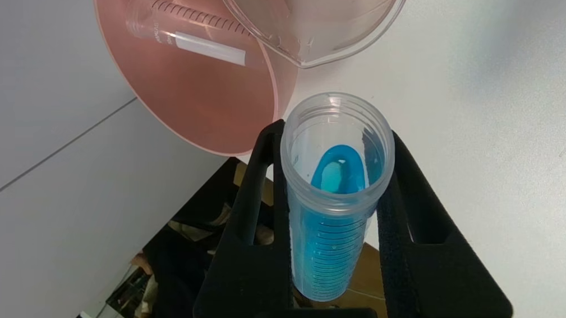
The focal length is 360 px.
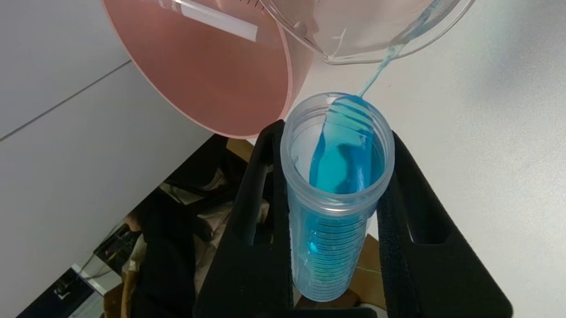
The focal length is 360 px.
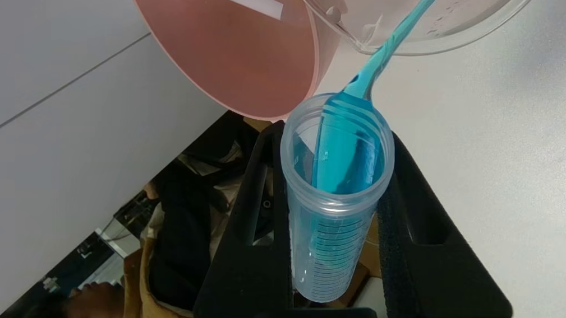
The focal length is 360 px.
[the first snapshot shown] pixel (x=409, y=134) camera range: 271 mm
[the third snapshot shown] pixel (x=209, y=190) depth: 967 mm
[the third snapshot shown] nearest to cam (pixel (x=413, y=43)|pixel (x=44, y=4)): pixel (x=413, y=43)
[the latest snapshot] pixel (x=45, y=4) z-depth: 282 mm
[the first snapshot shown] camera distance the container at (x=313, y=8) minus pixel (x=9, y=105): -62 mm
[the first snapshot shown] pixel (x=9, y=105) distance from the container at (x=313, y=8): 265 mm
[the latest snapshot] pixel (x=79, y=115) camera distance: 408 mm
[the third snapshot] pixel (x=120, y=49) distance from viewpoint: 390 mm
